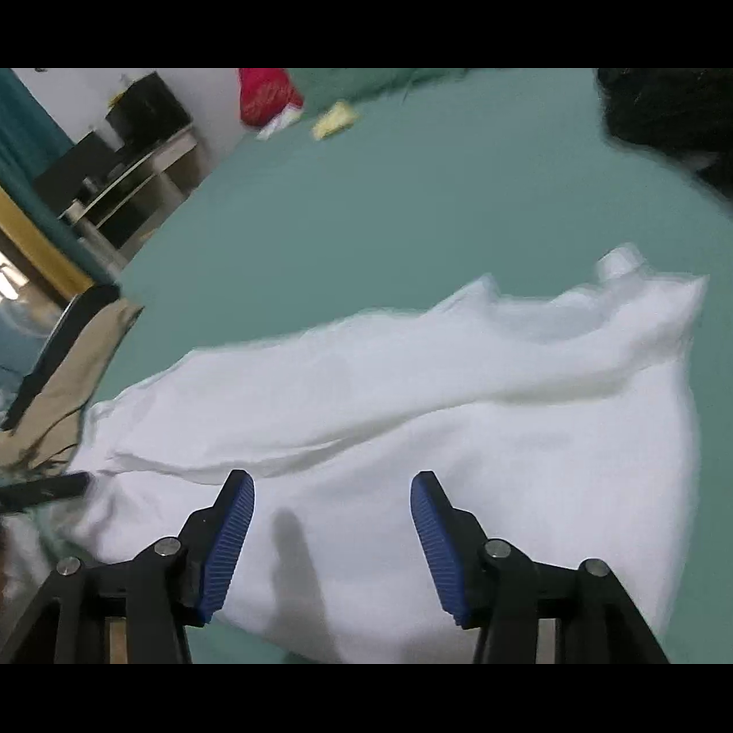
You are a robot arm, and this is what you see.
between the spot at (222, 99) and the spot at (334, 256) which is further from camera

the spot at (222, 99)

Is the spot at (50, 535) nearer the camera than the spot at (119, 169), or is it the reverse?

the spot at (50, 535)

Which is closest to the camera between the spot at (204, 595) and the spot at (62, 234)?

the spot at (204, 595)

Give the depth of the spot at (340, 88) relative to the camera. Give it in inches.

35.7 inches

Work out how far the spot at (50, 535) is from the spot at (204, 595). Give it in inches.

16.9 inches

